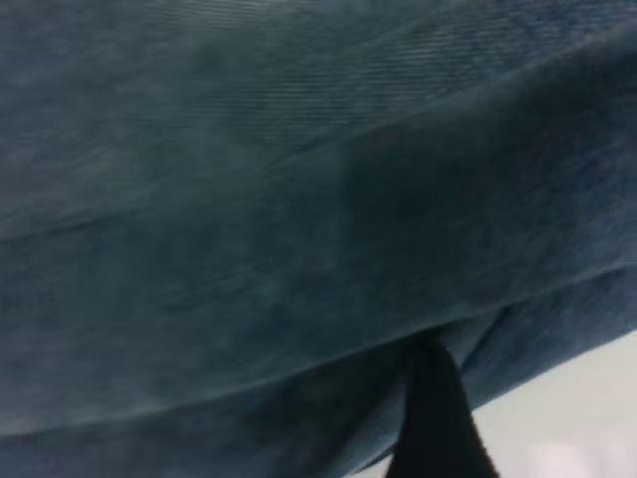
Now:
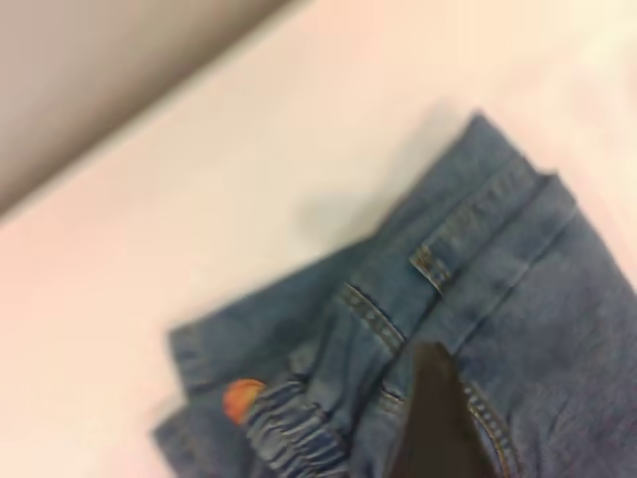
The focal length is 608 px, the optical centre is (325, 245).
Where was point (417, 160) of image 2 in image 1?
out of view
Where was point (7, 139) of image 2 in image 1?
out of view
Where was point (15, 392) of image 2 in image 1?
out of view
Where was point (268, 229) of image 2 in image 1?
out of view
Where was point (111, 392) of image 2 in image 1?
out of view
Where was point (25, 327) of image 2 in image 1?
out of view
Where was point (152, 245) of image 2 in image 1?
out of view
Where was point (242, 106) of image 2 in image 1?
out of view
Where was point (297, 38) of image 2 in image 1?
out of view
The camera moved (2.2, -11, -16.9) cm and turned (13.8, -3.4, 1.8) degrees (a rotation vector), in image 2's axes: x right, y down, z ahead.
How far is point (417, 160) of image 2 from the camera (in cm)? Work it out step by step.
Same point in image 1: out of view, so can't triangulate
Estimated depth: about 36.1 cm
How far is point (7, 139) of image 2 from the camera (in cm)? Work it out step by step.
Same point in image 1: out of view, so can't triangulate
Estimated depth: about 38.6 cm
